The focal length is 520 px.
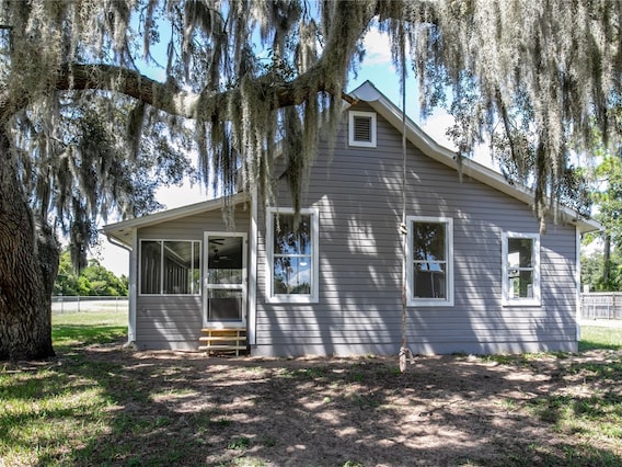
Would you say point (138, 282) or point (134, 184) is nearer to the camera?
point (138, 282)

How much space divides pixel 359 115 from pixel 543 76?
4.18 metres

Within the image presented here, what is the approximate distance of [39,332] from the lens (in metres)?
8.06

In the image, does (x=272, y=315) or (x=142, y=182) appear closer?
(x=272, y=315)

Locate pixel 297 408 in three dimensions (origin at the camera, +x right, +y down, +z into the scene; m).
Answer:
(-0.14, 1.80, 5.38)

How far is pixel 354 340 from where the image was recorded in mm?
8874

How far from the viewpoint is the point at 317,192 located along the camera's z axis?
8.96 meters

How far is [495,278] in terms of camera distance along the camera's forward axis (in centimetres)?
944

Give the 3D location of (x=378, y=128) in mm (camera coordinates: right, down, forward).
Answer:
(1196, -1855, 9221)

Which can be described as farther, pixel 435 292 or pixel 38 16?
pixel 435 292

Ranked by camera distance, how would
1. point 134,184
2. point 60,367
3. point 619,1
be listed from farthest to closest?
point 134,184 > point 60,367 > point 619,1

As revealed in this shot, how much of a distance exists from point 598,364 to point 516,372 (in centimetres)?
174

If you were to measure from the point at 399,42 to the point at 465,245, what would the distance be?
4537mm

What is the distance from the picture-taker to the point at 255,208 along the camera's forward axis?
8677 mm

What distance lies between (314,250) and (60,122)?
6.70 meters

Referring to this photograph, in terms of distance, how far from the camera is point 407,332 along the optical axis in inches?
355

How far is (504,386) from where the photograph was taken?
21.2 ft

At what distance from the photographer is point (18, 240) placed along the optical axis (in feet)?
24.6

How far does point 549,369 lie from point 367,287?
3077mm

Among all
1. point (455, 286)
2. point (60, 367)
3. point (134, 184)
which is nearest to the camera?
point (60, 367)

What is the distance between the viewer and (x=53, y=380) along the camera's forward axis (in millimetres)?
6524

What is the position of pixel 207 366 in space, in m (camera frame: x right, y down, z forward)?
(-1.52, 1.95, 7.69)

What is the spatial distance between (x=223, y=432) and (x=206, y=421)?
13.9 inches
